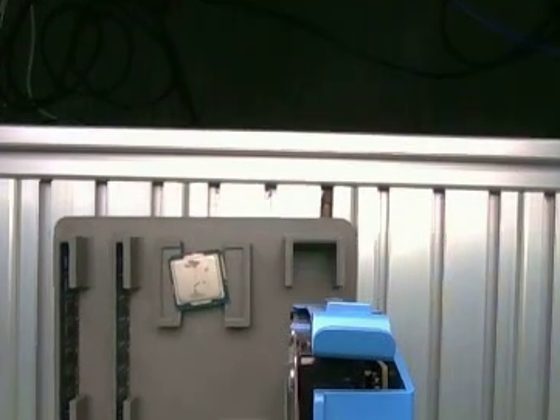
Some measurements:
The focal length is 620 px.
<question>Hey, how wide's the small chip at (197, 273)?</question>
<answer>~3.4 centimeters.</answer>
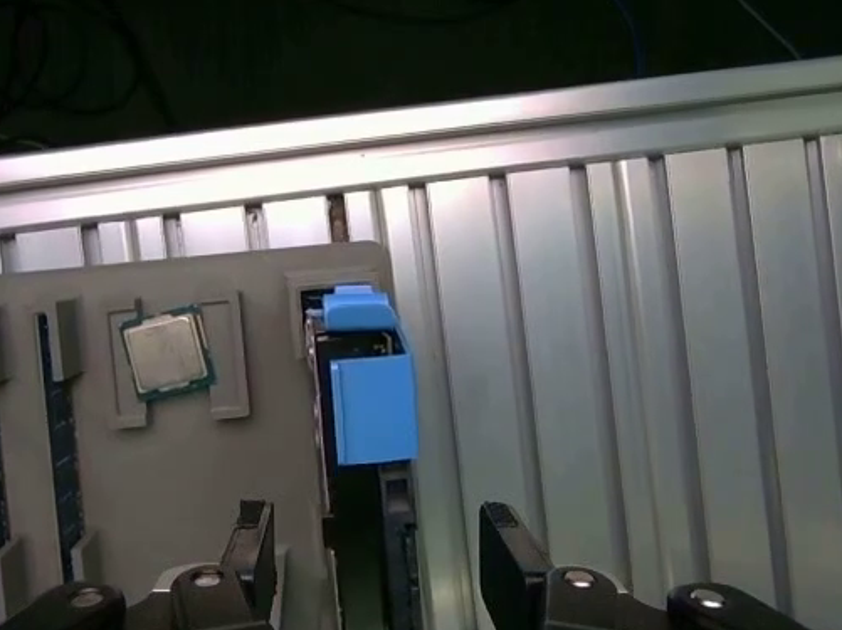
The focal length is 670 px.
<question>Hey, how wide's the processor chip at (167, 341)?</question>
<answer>~3.5 centimeters.</answer>
